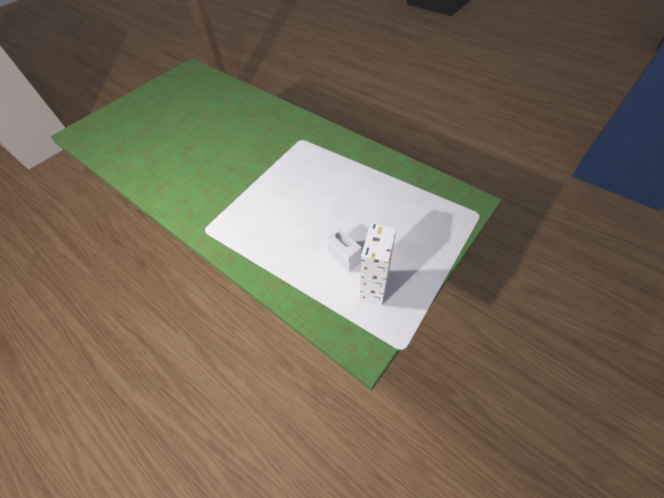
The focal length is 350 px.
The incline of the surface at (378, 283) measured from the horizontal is 90°.
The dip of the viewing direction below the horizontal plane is 56°.
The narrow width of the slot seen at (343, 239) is 0.018 metres.
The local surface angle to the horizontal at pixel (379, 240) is 0°.
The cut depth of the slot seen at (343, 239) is 0.015 metres.
